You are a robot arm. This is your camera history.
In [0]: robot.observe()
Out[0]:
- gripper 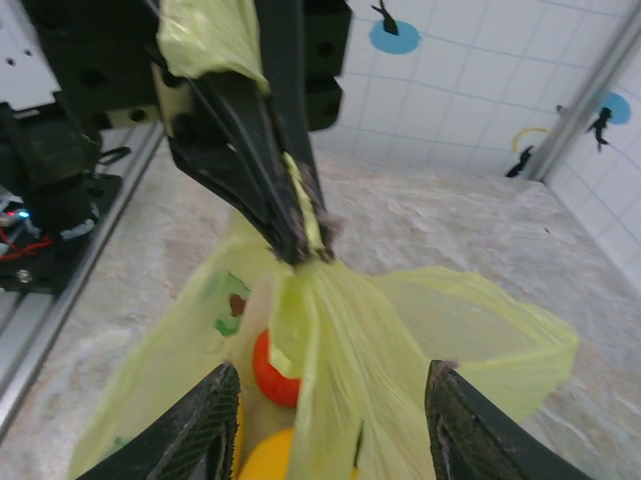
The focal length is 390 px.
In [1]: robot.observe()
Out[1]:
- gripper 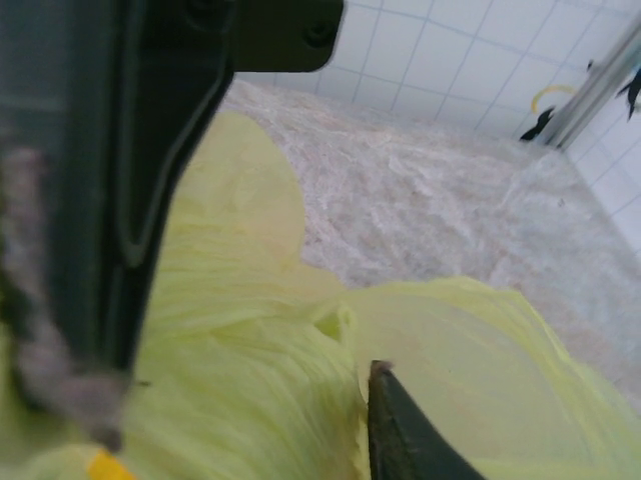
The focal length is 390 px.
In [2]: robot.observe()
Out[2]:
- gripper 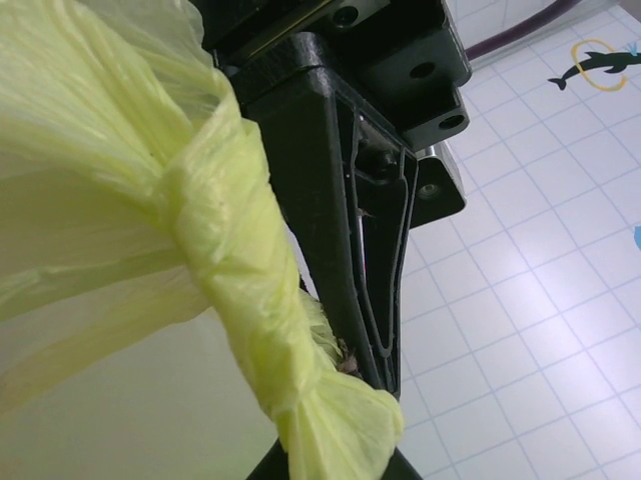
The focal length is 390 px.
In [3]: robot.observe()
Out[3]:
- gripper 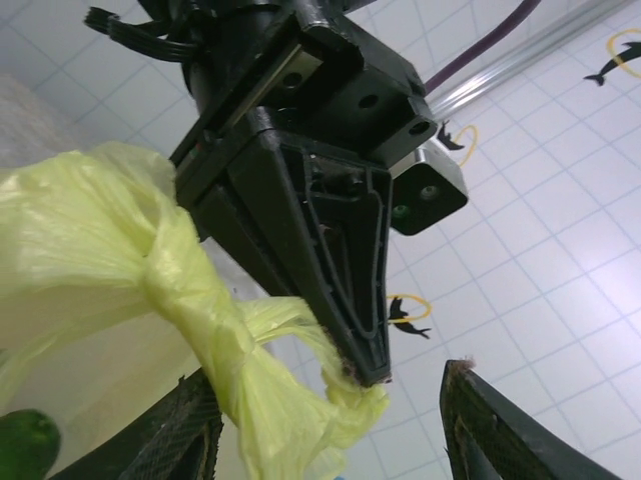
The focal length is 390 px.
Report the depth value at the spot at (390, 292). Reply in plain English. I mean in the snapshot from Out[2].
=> Roughly 11 centimeters from the viewpoint.
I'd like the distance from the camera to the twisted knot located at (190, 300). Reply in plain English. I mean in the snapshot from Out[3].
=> Its depth is about 8 centimeters.
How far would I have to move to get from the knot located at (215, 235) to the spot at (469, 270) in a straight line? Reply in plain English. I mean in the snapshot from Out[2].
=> 62 centimeters
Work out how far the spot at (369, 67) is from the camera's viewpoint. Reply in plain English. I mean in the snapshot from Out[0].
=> Roughly 66 centimeters.
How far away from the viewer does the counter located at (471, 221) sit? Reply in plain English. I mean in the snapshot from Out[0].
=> 62 centimeters, roughly.
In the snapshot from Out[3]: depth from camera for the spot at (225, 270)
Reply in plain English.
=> Somewhere near 72 centimeters.
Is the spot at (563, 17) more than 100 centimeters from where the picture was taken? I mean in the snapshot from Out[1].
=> Nope.
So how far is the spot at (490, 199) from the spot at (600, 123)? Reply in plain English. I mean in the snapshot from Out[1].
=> Straight line: 31 centimeters.
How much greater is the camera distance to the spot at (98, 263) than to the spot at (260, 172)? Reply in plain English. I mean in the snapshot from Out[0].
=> by 33 centimeters
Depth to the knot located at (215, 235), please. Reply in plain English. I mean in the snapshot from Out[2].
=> Depth: 6 centimeters.
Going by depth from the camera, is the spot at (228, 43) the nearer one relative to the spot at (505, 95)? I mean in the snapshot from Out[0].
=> Yep.
